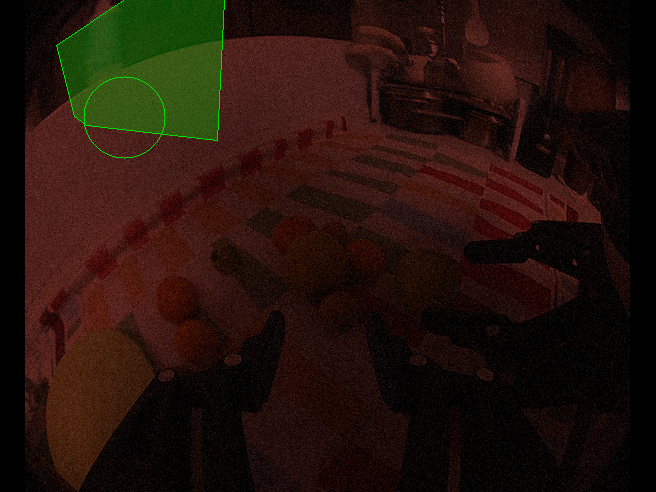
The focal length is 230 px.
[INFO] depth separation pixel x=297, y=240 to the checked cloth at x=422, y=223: 2.9 inches
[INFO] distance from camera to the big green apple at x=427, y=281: 5.4 inches
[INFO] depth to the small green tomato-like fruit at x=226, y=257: 7.7 inches
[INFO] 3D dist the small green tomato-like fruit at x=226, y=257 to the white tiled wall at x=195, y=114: 9.5 inches
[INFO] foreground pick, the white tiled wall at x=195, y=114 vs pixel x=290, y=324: pixel x=290, y=324
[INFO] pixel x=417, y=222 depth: 9.5 inches
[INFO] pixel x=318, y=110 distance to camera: 17.3 inches
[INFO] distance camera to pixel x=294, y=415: 4.7 inches
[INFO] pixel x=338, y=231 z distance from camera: 8.2 inches
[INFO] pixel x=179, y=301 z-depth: 6.1 inches
